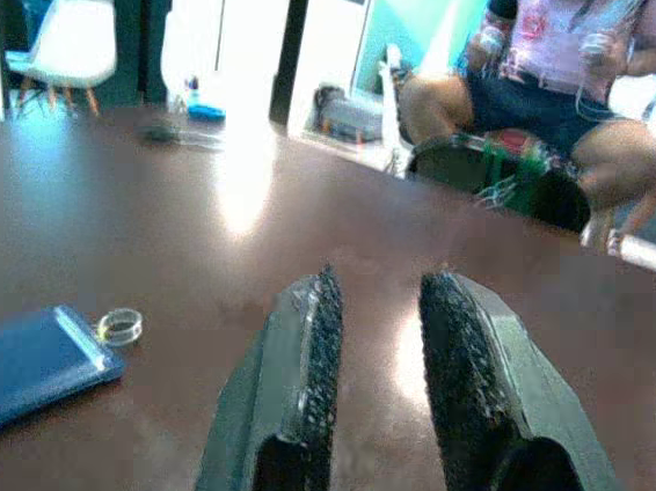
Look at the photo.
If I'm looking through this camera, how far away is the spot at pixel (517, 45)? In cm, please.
approximately 130.7 cm
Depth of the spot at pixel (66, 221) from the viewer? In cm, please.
approximately 40.0 cm
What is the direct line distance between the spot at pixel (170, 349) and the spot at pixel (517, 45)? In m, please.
approximately 1.353 m
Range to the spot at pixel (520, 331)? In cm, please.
approximately 8.2 cm
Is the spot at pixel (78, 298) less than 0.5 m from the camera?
yes
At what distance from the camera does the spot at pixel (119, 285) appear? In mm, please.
approximately 331 mm
